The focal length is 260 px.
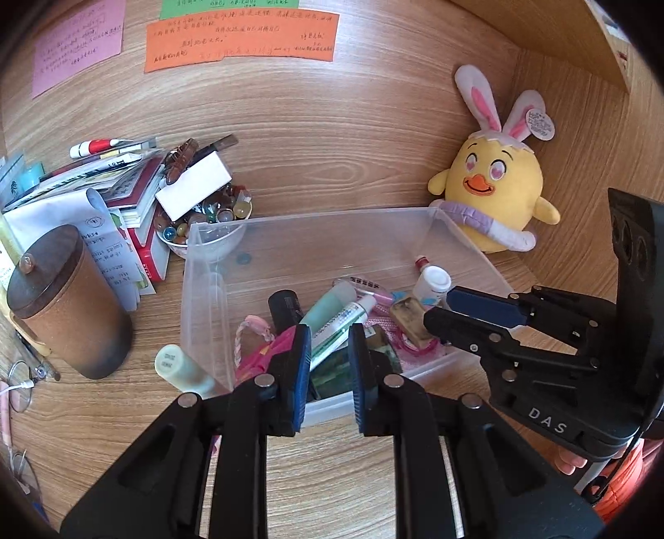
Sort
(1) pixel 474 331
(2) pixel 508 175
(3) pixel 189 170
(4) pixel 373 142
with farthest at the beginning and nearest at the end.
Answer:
(4) pixel 373 142 > (2) pixel 508 175 > (3) pixel 189 170 > (1) pixel 474 331

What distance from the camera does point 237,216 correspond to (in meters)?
0.25

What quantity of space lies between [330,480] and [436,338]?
0.440ft

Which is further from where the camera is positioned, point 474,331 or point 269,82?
point 269,82

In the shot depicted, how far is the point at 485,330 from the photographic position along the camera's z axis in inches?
4.54

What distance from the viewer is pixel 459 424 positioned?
0.06 metres

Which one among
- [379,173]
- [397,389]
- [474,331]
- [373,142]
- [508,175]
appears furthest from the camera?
[379,173]

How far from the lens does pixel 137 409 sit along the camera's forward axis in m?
0.14

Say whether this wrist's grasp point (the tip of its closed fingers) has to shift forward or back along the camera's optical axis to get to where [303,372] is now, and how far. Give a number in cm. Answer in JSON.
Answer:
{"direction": "back", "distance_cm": 4.4}

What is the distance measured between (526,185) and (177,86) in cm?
42.9

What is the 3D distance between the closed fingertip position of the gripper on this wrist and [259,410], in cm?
6.9

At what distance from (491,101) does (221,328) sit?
0.44 metres

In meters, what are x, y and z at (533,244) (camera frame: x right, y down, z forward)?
(0.275, -0.032, 0.267)

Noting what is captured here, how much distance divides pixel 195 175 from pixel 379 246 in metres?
0.20

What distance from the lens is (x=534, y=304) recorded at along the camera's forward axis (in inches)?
4.97

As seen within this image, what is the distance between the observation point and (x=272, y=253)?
0.776ft

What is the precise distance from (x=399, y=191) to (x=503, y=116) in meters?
0.24

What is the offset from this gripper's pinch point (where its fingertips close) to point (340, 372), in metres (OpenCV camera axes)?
(0.005, 0.027, 0.013)

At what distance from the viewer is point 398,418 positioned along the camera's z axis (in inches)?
2.54

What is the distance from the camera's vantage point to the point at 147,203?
18.3 cm

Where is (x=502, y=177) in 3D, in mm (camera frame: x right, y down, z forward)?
(217, -116, 257)

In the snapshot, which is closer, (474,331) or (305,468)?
(474,331)

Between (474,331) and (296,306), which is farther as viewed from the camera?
(296,306)

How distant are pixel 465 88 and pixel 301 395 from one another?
0.40m

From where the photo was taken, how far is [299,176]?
12.35 inches

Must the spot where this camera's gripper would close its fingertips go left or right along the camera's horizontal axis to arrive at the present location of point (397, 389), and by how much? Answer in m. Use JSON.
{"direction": "right", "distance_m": 0.021}

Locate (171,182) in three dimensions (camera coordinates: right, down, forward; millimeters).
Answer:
(-135, -72, 174)
